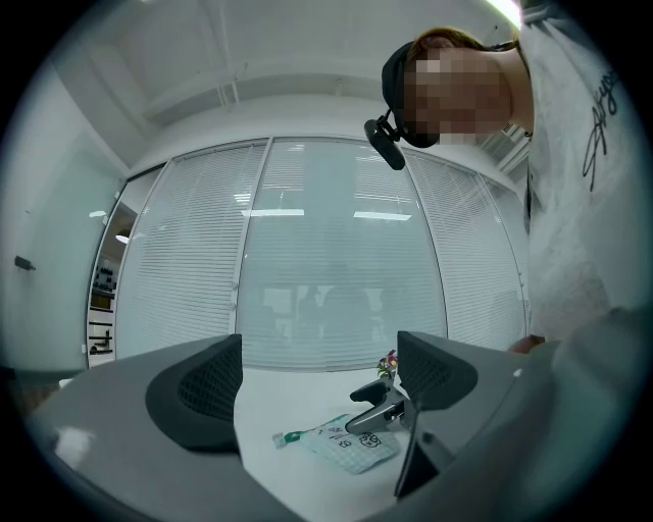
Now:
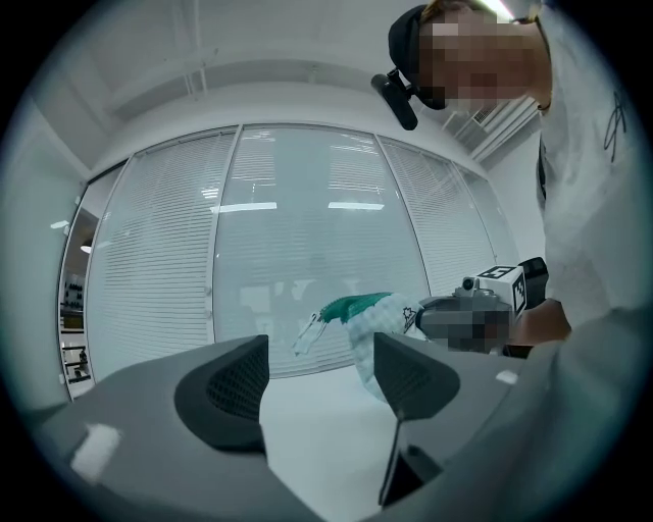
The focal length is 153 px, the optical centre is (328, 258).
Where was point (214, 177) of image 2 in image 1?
[247, 184]
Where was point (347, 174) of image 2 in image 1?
[371, 186]
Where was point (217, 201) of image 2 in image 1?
[249, 205]
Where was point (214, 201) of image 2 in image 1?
[246, 205]
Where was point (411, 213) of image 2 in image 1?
[434, 226]
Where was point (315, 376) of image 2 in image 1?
[324, 376]
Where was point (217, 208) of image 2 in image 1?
[249, 212]
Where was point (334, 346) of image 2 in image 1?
[350, 349]
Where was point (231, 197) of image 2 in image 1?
[261, 202]
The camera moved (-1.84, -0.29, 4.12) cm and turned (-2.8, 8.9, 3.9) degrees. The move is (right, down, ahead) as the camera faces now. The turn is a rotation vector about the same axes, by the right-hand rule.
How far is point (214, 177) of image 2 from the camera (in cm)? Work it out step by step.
In image 1: (247, 184)
Lens distortion: too large to triangulate
Depth ~ 71.1 cm
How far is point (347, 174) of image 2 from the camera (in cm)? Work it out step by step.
In image 1: (371, 186)
Lens distortion: small
Without the rotation = (371, 186) rotated by (2.8, -8.9, -3.9) degrees = (342, 177)
Shift in x = 342 - 347 = -5 px, too small to triangulate
Depth ~ 88.1 cm
